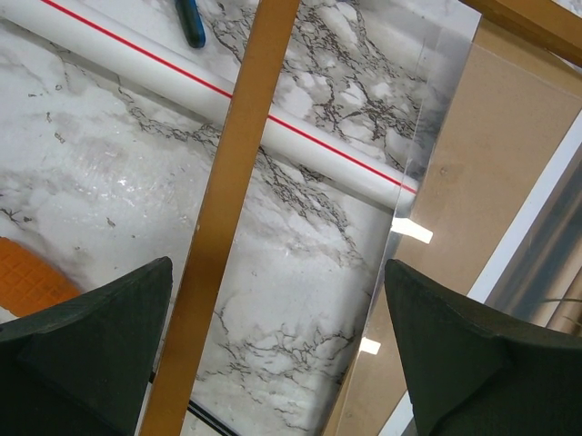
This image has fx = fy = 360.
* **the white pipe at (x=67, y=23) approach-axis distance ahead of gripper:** 10.7 centimeters
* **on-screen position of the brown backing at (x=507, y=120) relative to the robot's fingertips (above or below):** Above
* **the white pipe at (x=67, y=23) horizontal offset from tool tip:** Left: 10.6 centimeters
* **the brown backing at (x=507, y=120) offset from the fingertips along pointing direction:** 13.8 centimeters
